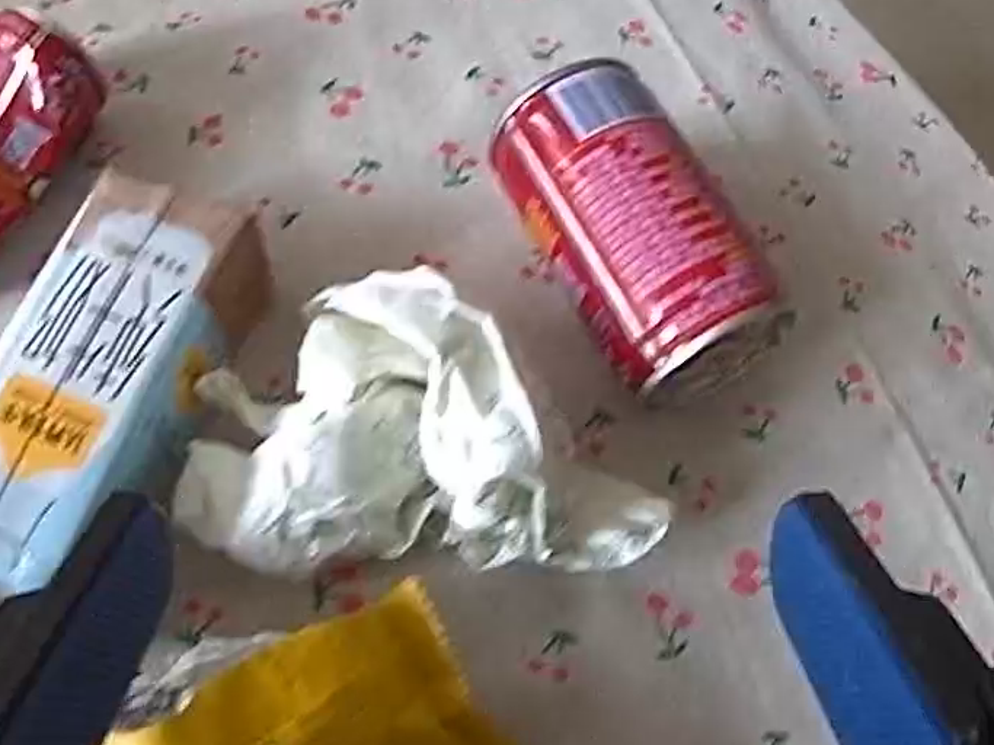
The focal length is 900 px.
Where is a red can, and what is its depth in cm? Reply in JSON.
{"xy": [614, 194], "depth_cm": 21.9}
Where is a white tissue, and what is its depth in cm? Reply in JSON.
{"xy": [403, 463], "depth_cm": 20.1}
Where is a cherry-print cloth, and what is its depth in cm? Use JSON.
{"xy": [315, 16], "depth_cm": 30.6}
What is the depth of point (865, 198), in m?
0.288
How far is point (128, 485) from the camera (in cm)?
18.7
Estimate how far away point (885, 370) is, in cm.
25.0
